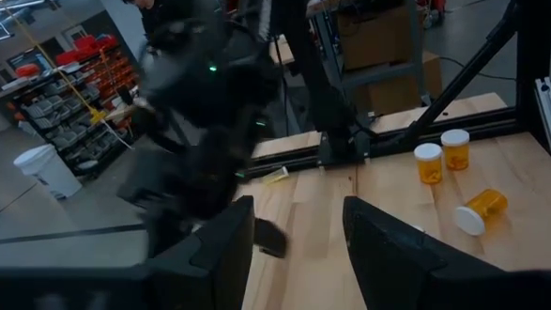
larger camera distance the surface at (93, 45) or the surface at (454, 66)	The surface at (93, 45).
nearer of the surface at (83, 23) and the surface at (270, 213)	The surface at (270, 213).
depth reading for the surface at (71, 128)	3.62 m.
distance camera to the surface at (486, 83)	2.31 m.
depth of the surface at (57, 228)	2.96 m.
